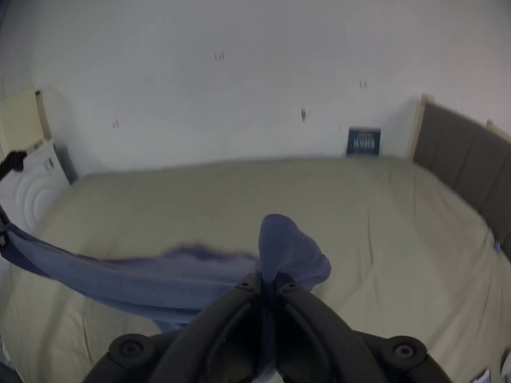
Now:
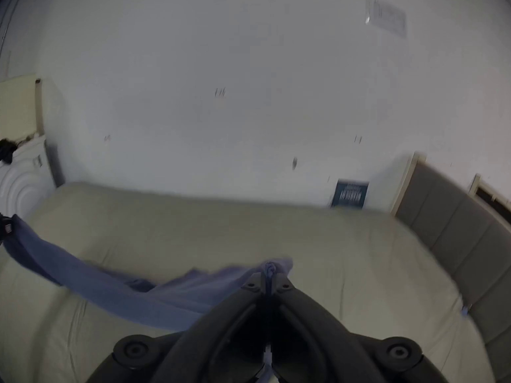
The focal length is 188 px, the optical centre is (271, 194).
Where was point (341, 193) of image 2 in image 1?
[354, 141]
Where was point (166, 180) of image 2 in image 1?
[179, 153]
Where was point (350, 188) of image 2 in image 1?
[363, 135]
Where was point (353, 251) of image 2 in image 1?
[374, 191]
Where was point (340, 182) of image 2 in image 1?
[351, 130]
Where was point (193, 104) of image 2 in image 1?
[194, 73]
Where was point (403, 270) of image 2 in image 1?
[428, 206]
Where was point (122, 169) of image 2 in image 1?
[133, 152]
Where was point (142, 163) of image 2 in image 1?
[153, 141]
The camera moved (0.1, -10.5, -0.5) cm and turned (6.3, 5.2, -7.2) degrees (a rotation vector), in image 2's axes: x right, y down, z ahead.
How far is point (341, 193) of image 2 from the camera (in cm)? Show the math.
Match in image 1: (354, 141)
Lens distortion: too large to triangulate
Estimated depth ≈ 88.1 cm
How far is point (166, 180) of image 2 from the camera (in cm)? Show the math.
Match in image 1: (179, 153)
Lens distortion: too large to triangulate
Estimated depth ≈ 83.3 cm
